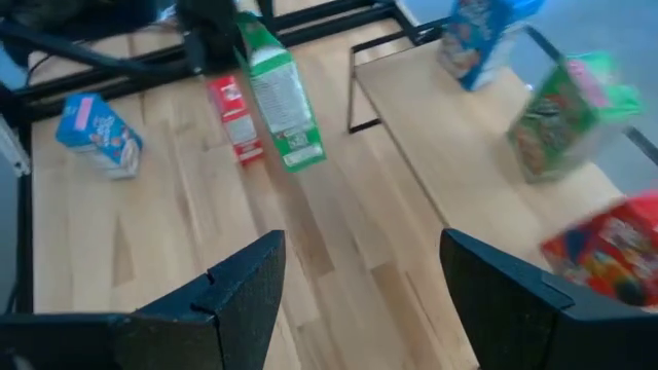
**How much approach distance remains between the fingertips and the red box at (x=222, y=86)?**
~15 in

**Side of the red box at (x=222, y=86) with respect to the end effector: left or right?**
left

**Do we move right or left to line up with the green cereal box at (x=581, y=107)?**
right

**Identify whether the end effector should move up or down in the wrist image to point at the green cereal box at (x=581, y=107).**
up

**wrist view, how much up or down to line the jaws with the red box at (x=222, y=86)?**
1 in up

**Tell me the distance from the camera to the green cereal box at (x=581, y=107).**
~11 in

